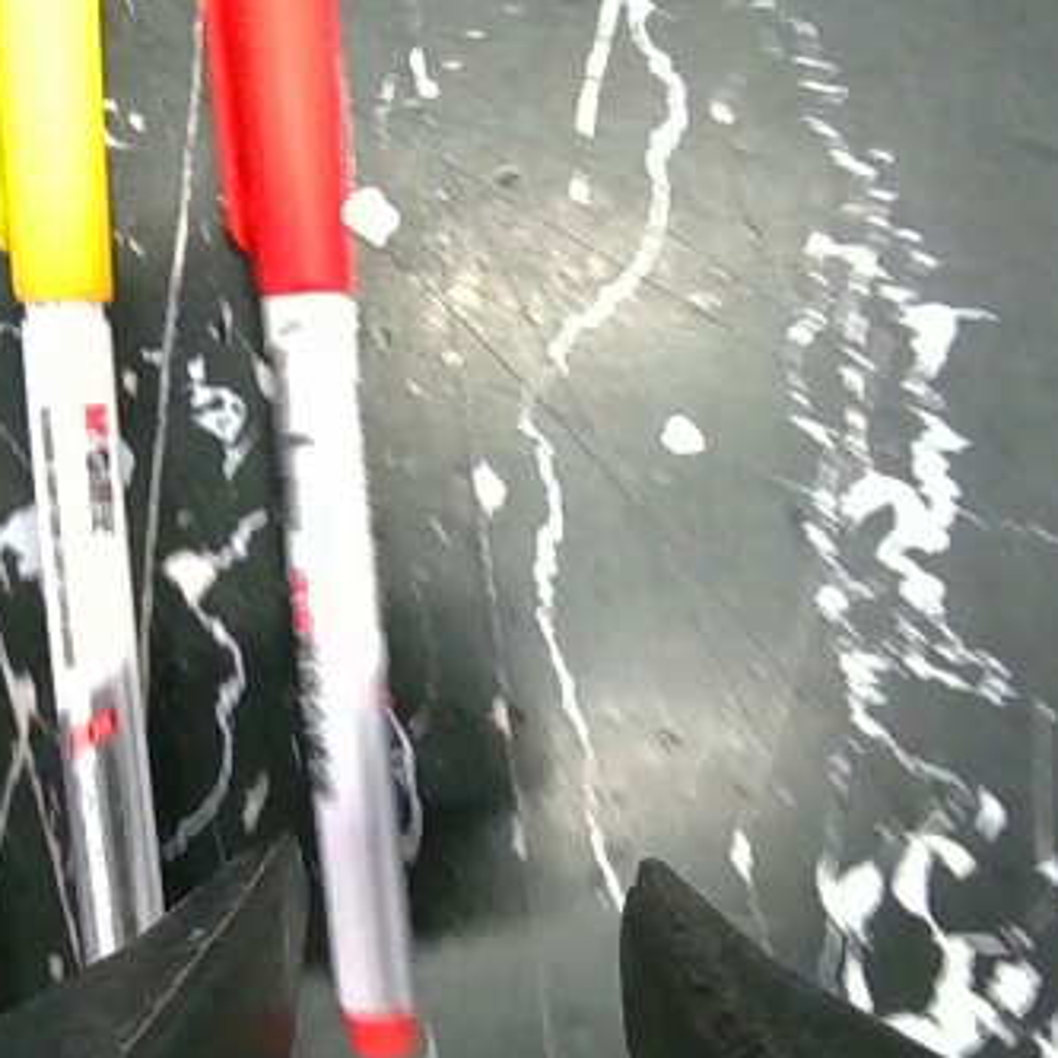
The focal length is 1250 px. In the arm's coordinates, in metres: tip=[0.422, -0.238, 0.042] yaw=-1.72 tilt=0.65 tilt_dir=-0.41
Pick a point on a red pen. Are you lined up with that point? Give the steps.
Red pen: pixel (278, 49)
Going straight down, the gripper lands at: (425, 811)
Error right in the picture ≈ -0.018 m
Error up in the picture ≈ 0.092 m
Picture right, in the arm's axes = (cos(yaw), sin(yaw)) = (cos(-1.72), sin(-1.72)) = (-0.149, -0.989)
Picture up, in the arm's axes = (-sin(yaw), cos(yaw)) = (0.989, -0.149)
Move = error right * picture right + error up * picture up = -0.018 * (-0.149, -0.989) + 0.092 * (0.989, -0.149) = (0.094, 0.004) m
Goal = tip + move = (0.422, -0.238) + (0.094, 0.004) = (0.516, -0.234) m
Distance to move = sqrt(0.094^2 + 0.004^2) = 0.094 m
Lined up (within 0.02 m)? 0.094 >= 0.02, so no
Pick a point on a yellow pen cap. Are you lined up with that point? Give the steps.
Yellow pen cap: pixel (65, 154)
Going straight down, the gripper lands at: (425, 811)
Error right in the picture ≈ -0.040 m
Error up in the picture ≈ 0.081 m
Picture right, in the arm's axes = (cos(yaw), sin(yaw)) = (cos(-1.72), sin(-1.72)) = (-0.149, -0.989)
Picture up, in the arm's axes = (-sin(yaw), cos(yaw)) = (0.989, -0.149)
Move = error right * picture right + error up * picture up = -0.040 * (-0.149, -0.989) + 0.081 * (0.989, -0.149) = (0.086, 0.027) m
Goal = tip + move = (0.422, -0.238) + (0.086, 0.027) = (0.508, -0.211) m
Distance to move = sqrt(0.086^2 + 0.027^2) = 0.090 m
Lined up (within 0.02 m)? 0.090 >= 0.02, so no
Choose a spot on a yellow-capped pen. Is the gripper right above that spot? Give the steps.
Yellow-capped pen: pixel (30, 90)
Going straight down, the gripper lands at: (425, 811)
Error right in the picture ≈ -0.044 m
Error up in the picture ≈ 0.087 m
Picture right, in the arm's axes = (cos(yaw), sin(yaw)) = (cos(-1.72), sin(-1.72)) = (-0.149, -0.989)
Picture up, in the arm's axes = (-sin(yaw), cos(yaw)) = (0.989, -0.149)
Move = error right * picture right + error up * picture up = -0.044 * (-0.149, -0.989) + 0.087 * (0.989, -0.149) = (0.093, 0.031) m
Goal = tip + move = (0.422, -0.238) + (0.093, 0.031) = (0.515, -0.207) m
Distance to move = sqrt(0.093^2 + 0.031^2) = 0.098 m
Lined up (within 0.02 m)? 0.098 >= 0.02, so no
